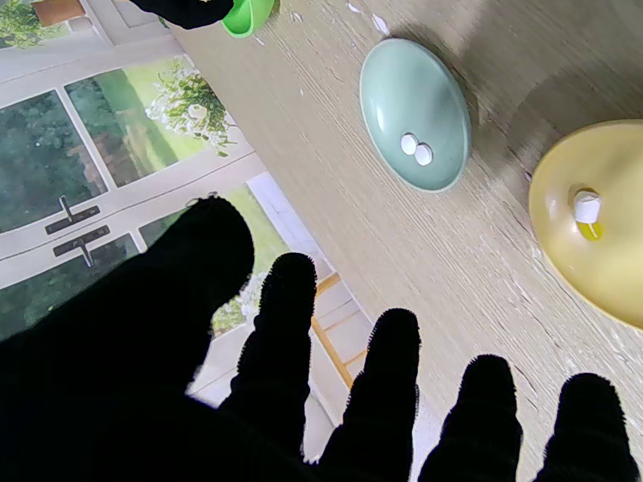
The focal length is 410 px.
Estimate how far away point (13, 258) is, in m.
0.597
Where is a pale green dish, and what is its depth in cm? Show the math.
Position in the image: (411, 96)
Edge pixels: (386, 40), (446, 189)
Size in pixels = √((446 - 386)² + (189 - 40)²) = 161 px
Physical size ≈ 9.3 cm
Depth = focal length × physical size / size in pixels = 410 × 9.3 / 161 = 23.7 cm
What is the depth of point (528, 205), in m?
0.212
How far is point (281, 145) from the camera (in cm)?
43.1
